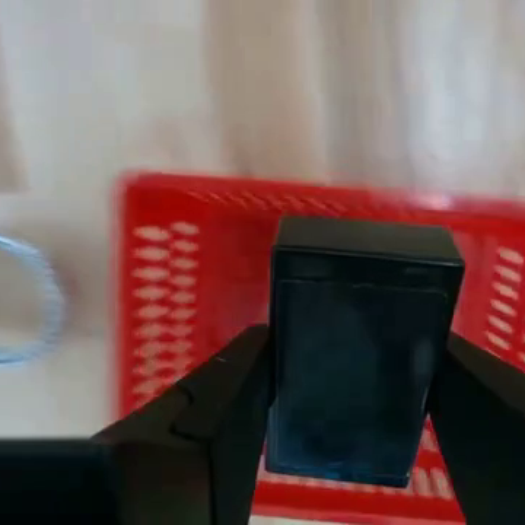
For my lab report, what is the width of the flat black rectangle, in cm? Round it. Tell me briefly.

It measures about 3 centimetres.

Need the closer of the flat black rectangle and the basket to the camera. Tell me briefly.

The flat black rectangle sits closer.

